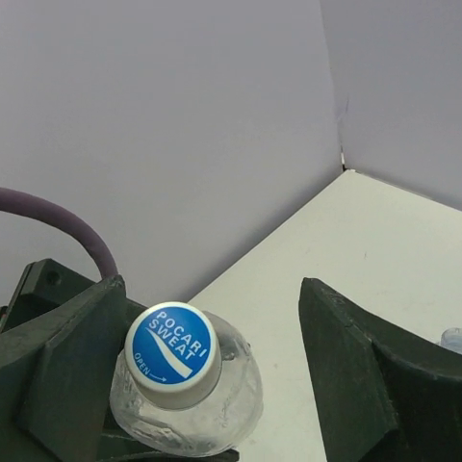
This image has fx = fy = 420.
Measured from the camera, what are the coordinates of the blue label along x right, y down, z forward? Please use inches.
=> -0.6, 1.3, 5.2
Find x, y, z, in inches, such that the bottle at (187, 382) is at the fingertip point plus (x, y, z) along the camera axes x right, y down, z forward.
=> -0.3, 1.1, -0.9
